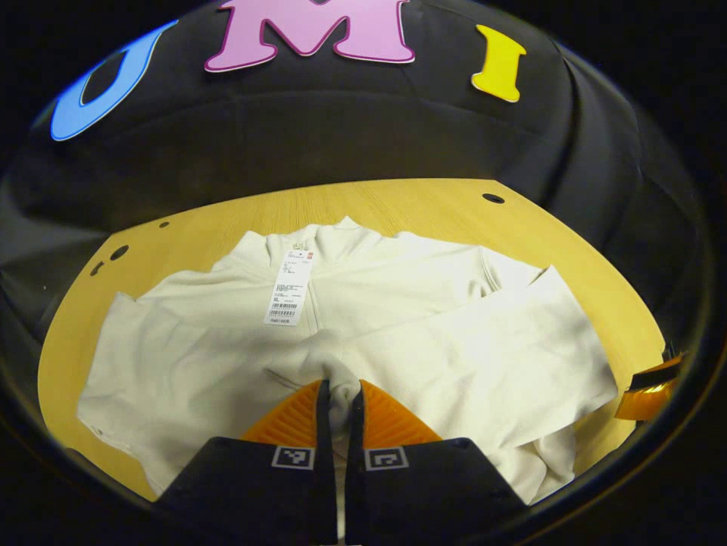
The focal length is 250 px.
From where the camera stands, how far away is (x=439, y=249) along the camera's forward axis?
26.3cm

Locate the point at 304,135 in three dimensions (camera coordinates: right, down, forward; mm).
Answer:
(-104, -296, 380)

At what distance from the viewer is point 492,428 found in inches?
4.55

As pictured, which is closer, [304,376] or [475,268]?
[304,376]

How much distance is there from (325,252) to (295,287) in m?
0.058

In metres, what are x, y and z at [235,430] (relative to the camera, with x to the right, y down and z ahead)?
(-0.081, 0.118, 0.111)

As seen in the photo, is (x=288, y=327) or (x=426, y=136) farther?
(x=426, y=136)

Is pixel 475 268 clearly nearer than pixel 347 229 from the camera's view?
Yes

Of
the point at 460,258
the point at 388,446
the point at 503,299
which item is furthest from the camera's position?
the point at 460,258

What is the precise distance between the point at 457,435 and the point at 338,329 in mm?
128

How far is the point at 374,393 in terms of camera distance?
118mm

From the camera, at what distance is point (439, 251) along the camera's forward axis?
0.260 meters

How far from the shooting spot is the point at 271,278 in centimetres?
24.3

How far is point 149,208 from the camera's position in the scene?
1.234 feet

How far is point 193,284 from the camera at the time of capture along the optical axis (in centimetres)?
23.4

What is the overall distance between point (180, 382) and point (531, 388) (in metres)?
0.274

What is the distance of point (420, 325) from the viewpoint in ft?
0.604

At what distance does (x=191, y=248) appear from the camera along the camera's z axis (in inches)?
12.76

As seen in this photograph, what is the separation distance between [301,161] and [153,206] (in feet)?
1.189

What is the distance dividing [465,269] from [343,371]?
0.168 meters

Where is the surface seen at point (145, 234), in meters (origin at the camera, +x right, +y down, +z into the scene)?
(-0.491, -0.105, 0.379)

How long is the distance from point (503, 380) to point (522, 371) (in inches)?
0.79

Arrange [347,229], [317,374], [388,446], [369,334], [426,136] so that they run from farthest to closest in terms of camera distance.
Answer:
[426,136] > [347,229] > [369,334] > [317,374] > [388,446]
